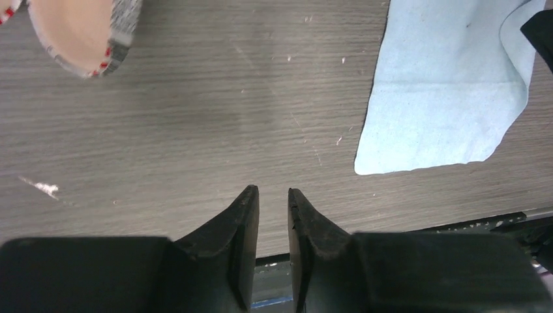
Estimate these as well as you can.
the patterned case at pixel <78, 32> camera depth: 118 millimetres.
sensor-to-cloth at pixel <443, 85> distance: 199 millimetres.
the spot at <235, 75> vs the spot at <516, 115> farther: The spot at <516, 115>.
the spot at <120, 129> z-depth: 162 millimetres.
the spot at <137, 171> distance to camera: 179 millimetres.
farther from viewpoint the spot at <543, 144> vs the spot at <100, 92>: The spot at <543, 144>.
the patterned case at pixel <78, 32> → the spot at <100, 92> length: 37 millimetres.
